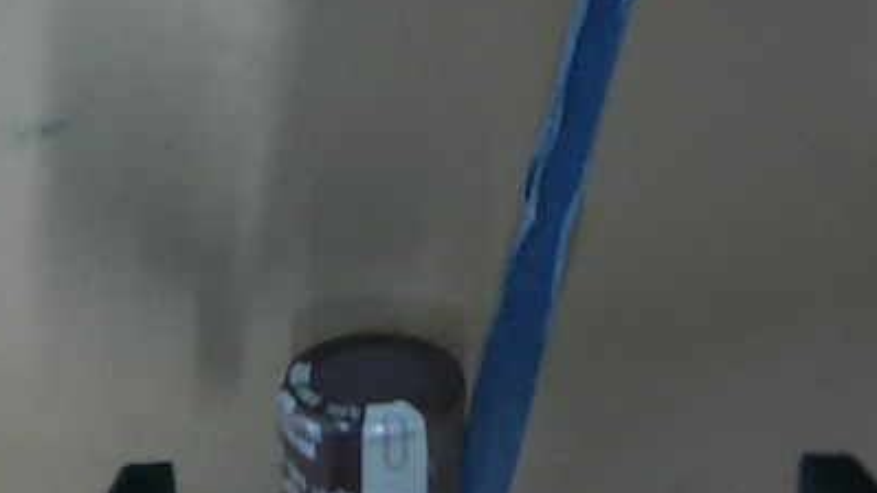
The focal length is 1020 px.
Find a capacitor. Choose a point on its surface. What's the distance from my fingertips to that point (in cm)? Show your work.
Where the fingertips would meet: at (478, 483), depth ~ 16.0 cm
Capacitor: at (372, 401), depth ~ 16.4 cm
Ahead = object depth - fingertip depth = 16.4 - 16.0 = 0.4 cm
Right of the fingertips ~ -1.7 cm
Down from the fingertips ~ -1.2 cm
Total distance = sqrt(ahead**2 + right**2 + down**2) = sqrt(0.4**2 + (-1.7)**2 + (-1.2)**2) = 2.1 cm
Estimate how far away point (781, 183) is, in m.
0.174
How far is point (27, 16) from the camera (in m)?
0.166
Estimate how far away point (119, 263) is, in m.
0.178
